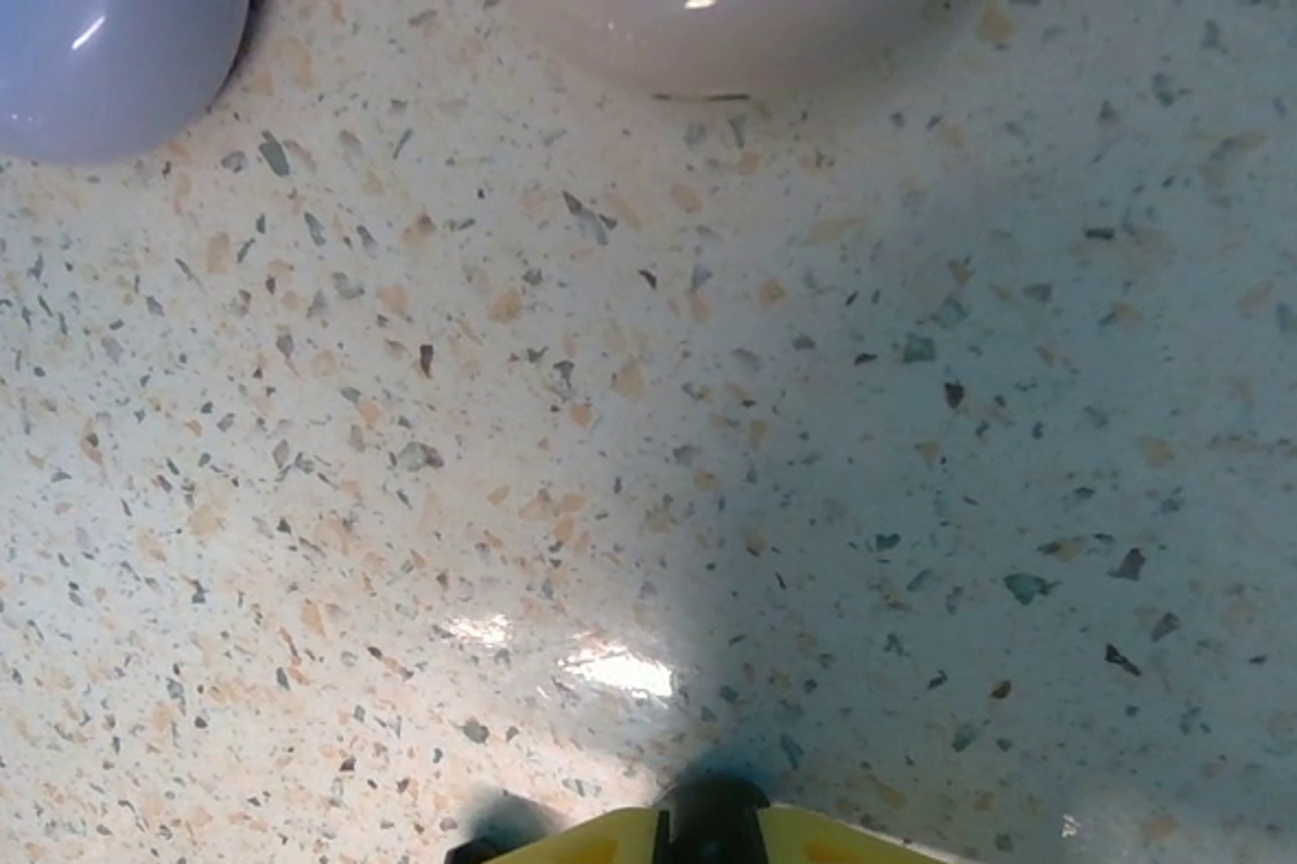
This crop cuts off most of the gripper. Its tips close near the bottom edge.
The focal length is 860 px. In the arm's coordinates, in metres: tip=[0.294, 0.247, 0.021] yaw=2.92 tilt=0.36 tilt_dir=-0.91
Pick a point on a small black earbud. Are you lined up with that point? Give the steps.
Small black earbud: at (709, 841)
Spot straight below the gripper: (715, 839)
Gap right in the image ~ -0.001 m
Gap up in the image ~ 0.000 m
Image right, in the arm's axes = (cos(yaw), sin(yaw)) = (cos(2.92), sin(2.92)) = (-0.976, 0.220)
Image up, in the arm's axes = (-sin(yaw), cos(yaw)) = (-0.220, -0.976)
Move = gap right * image right + gap up * image up = -0.001 * (-0.976, 0.220) + 0.000 * (-0.220, -0.976) = (0.001, 0.000) m
New position = tip + move = (0.294, 0.247) + (0.001, 0.000) = (0.295, 0.247) m
Length of the move = sqrt(0.001**2 + 0.000**2) = 0.001 m
Lined up (within 0.02 m)? 0.001 < 0.02, so yes
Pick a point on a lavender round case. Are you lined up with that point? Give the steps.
Lavender round case: at (82, 68)
Spot straight below the gripper: (715, 839)
Gap right in the image ~ -0.062 m
Gap up in the image ~ 0.081 m
Image right, in the arm's axes = (cos(yaw), sin(yaw)) = (cos(2.92), sin(2.92)) = (-0.976, 0.220)
Image up, in the arm's axes = (-sin(yaw), cos(yaw)) = (-0.220, -0.976)
Move = gap right * image right + gap up * image up = -0.062 * (-0.976, 0.220) + 0.081 * (-0.220, -0.976) = (0.043, -0.093) m
New position = tip + move = (0.294, 0.247) + (0.043, -0.093) = (0.337, 0.154) m
Length of the move = sqrt(0.043**2 + (-0.093)**2) = 0.102 m
Lined up (within 0.02 m)? 0.102 >= 0.02, so no
